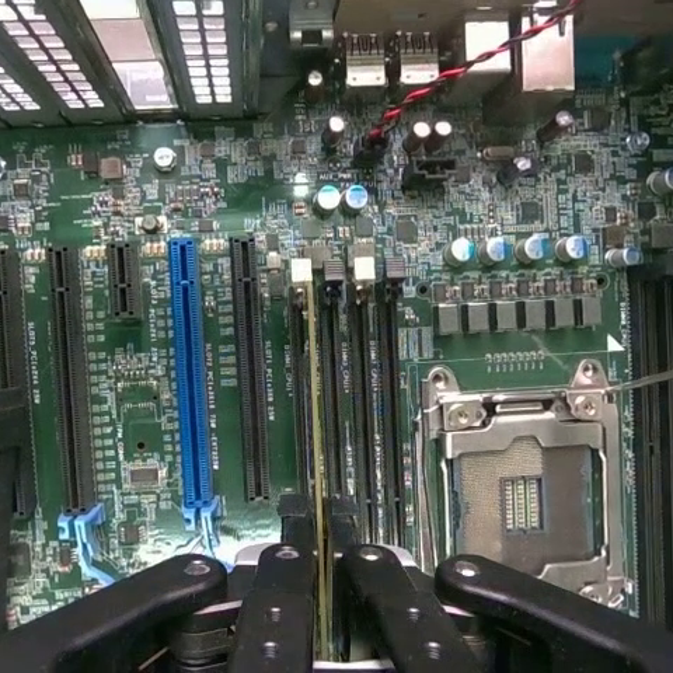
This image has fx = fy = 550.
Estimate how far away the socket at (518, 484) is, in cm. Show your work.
True span ≈ 6.6 cm
Edge pixels: (449, 488), (622, 480)
Apparent span = √((622 − 449)² + (488 − 480)²) = 173 px
Depth = focal length × true span ÷ apparent span = 550 × 6.6 ÷ 173 = 21.0 cm
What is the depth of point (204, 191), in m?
0.193
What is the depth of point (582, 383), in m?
0.201
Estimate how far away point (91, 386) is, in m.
0.193
